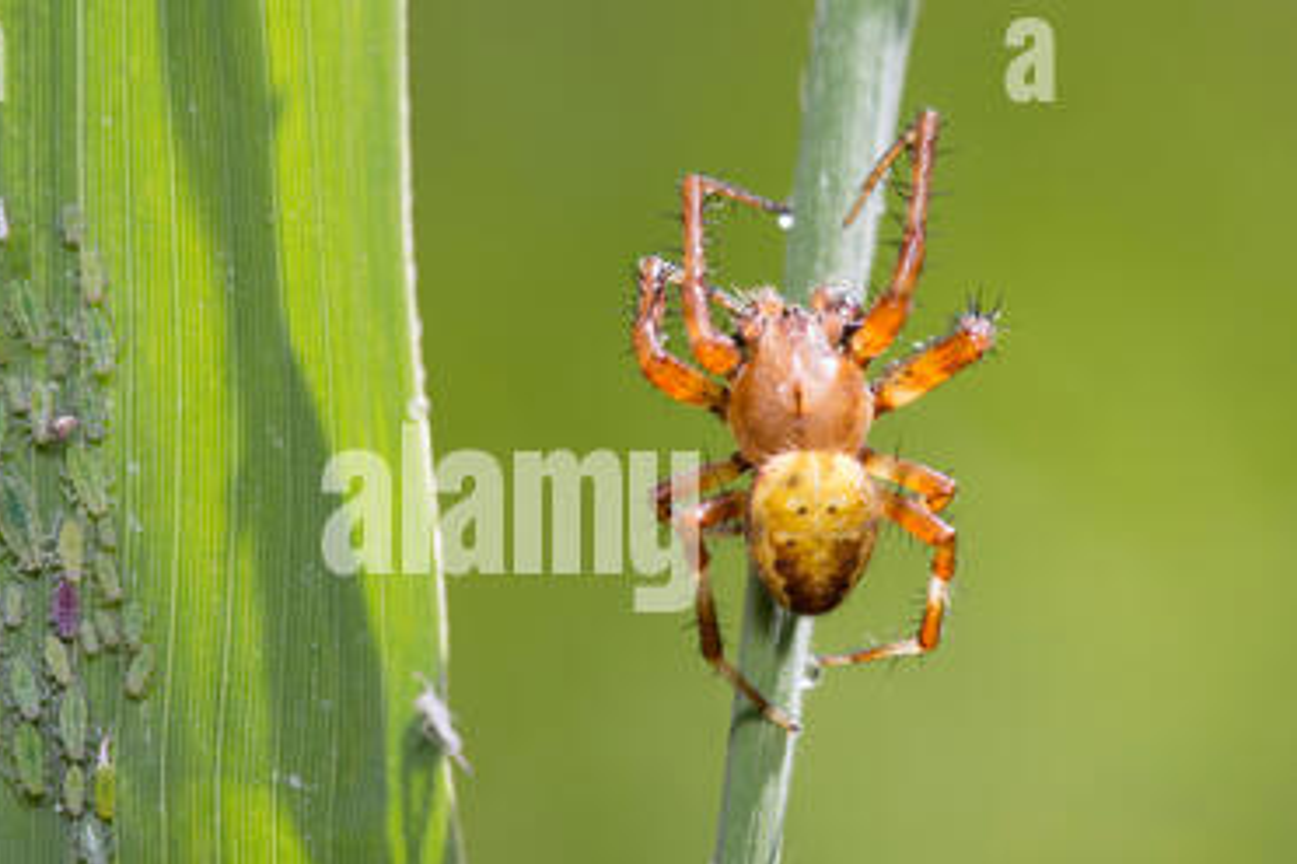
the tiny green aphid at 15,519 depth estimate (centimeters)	5.4
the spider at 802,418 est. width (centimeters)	0.8
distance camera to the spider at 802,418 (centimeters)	6.3
